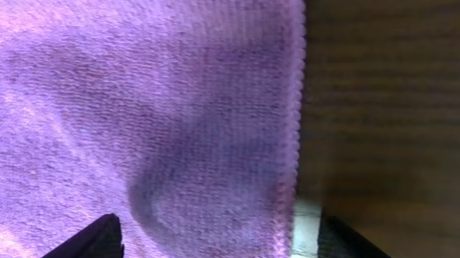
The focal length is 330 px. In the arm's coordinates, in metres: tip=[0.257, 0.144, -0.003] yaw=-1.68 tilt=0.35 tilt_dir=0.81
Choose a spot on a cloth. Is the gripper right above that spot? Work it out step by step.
Cloth: at (101, 57)
Where the gripper would land: (226, 223)
Offset right in the picture ≈ -0.041 m
Offset up in the picture ≈ 0.052 m
Picture right, in the arm's axes = (cos(yaw), sin(yaw)) = (cos(-1.68), sin(-1.68)) = (-0.109, -0.994)
Picture up, in the arm's axes = (-sin(yaw), cos(yaw)) = (0.994, -0.109)
Move = offset right · picture right + offset up · picture up = -0.041 · (-0.109, -0.994) + 0.052 · (0.994, -0.109) = (0.056, 0.035) m
Goal = tip + move = (0.257, 0.144) + (0.056, 0.035) = (0.313, 0.179) m
Distance to move = √(0.056² + 0.035²) = 0.066 m
Lined up (within 0.02 m)? 0.066 ≥ 0.02, so no
